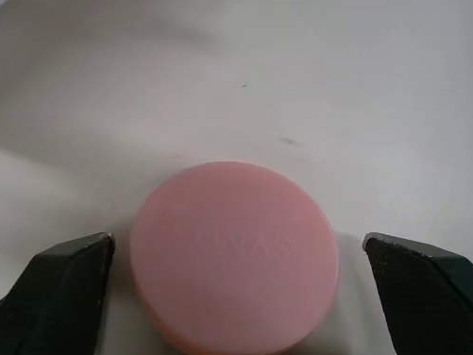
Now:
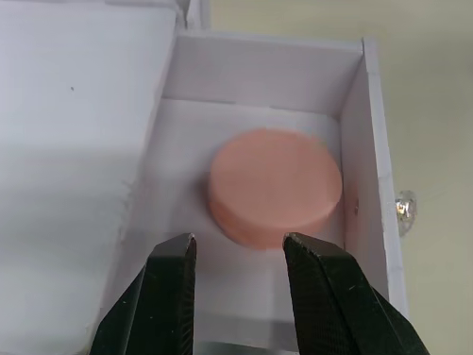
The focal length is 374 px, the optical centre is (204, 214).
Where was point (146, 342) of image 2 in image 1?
on the gripper
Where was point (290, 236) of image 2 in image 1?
on the gripper
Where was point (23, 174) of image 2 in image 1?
out of view
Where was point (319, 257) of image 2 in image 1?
on the gripper
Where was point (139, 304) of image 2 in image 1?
on the gripper
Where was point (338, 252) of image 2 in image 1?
on the gripper
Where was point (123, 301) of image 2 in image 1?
on the gripper
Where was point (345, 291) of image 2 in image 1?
on the gripper
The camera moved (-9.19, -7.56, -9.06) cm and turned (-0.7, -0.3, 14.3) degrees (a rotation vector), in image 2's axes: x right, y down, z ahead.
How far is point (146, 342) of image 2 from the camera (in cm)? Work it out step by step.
Match in image 1: it moves with the camera, so can't triangulate
Depth ≈ 6.1 cm
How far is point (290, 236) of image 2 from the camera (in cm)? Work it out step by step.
Match in image 1: it moves with the camera, so can't triangulate
Depth ≈ 9.7 cm
